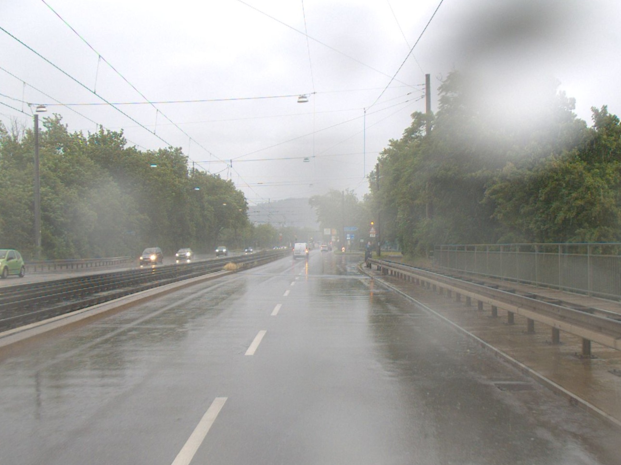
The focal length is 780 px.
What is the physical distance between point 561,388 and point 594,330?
996 mm

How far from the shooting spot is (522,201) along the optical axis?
36632 millimetres

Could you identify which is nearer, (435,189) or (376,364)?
(376,364)

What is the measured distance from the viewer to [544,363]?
9.45 meters

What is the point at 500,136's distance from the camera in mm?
39523

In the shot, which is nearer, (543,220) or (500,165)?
(543,220)

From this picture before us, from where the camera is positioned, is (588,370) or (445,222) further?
(445,222)

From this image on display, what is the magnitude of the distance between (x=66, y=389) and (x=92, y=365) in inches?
71.7

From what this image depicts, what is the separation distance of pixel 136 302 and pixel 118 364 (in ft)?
30.9

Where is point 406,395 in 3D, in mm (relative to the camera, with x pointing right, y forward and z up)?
(978, 7880, -1586)

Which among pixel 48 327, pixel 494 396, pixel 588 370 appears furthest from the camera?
pixel 48 327

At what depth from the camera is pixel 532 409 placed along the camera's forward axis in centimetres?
716

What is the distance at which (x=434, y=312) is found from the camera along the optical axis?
17.3 m

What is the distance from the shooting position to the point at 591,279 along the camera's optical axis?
1926 centimetres

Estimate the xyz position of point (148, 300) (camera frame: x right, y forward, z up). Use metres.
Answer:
(-4.22, 20.40, -1.70)

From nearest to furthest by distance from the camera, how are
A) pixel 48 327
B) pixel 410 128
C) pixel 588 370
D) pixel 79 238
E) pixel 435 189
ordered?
pixel 588 370 → pixel 48 327 → pixel 410 128 → pixel 435 189 → pixel 79 238

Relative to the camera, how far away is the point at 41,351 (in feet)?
36.3

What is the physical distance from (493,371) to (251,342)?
4.02 m

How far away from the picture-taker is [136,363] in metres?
10.1

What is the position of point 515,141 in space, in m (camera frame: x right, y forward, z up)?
(10.97, 41.13, 4.61)

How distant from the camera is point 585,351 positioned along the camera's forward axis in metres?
9.96

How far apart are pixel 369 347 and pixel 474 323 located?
345 centimetres

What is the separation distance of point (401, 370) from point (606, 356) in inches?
104
